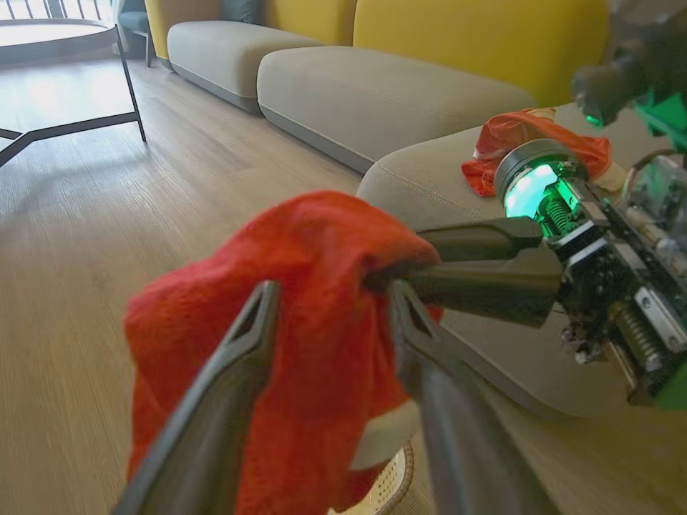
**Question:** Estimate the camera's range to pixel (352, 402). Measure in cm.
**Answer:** Approximately 12 cm.

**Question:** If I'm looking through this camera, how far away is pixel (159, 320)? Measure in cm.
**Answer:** Approximately 12 cm.

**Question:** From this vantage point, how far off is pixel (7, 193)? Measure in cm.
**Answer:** Approximately 112 cm.

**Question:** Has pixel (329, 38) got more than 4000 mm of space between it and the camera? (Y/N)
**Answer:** N.

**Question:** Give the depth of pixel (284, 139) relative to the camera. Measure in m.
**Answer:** Approximately 1.58 m.

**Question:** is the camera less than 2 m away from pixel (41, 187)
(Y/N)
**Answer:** Y.

